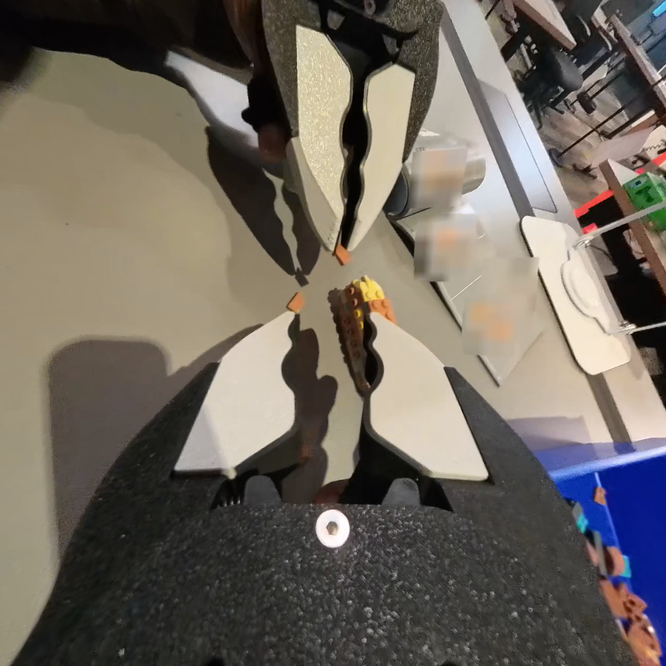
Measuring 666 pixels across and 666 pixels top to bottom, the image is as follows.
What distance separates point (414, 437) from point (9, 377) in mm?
173

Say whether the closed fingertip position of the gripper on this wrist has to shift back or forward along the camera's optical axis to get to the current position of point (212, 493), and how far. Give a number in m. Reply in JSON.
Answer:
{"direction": "back", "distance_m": 0.086}

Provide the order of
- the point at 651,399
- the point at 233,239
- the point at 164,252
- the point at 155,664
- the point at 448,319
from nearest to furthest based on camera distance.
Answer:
1. the point at 155,664
2. the point at 164,252
3. the point at 233,239
4. the point at 448,319
5. the point at 651,399

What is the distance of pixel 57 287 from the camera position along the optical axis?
14.1 centimetres

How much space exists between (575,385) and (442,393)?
0.352 m

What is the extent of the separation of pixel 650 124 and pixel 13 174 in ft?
17.038

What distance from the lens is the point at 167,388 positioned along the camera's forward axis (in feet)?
0.490

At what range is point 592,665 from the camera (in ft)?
0.123

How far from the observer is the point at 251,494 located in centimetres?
5.8

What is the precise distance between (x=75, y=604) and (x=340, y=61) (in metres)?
0.191

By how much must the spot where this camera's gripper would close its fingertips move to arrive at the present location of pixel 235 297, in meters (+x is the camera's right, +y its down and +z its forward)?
(-0.063, -0.015, 0.036)

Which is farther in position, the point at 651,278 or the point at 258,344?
the point at 651,278

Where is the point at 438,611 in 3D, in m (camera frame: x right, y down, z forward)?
(0.016, 0.041, 0.041)

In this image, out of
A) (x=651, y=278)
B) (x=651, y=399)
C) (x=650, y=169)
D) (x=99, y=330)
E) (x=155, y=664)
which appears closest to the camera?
(x=155, y=664)

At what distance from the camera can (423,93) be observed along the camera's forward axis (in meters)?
0.148

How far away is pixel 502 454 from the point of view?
2.67 inches

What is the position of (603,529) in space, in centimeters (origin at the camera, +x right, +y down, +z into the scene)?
(26.0, 18.9, 26.9)

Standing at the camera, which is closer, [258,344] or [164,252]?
[258,344]

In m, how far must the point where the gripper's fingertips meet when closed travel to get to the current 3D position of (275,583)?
0.112

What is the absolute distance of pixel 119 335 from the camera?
0.482ft

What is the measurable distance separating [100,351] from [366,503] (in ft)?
0.573

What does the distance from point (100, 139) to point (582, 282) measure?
0.546m

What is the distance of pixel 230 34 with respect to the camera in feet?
0.554

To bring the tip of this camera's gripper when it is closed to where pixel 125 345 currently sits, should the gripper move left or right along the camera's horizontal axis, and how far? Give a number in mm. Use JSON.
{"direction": "left", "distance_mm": 108}

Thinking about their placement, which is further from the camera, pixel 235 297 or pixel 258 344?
pixel 235 297

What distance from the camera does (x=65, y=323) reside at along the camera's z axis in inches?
5.45

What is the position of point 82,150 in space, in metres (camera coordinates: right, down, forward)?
(-0.148, -0.108, 0.166)
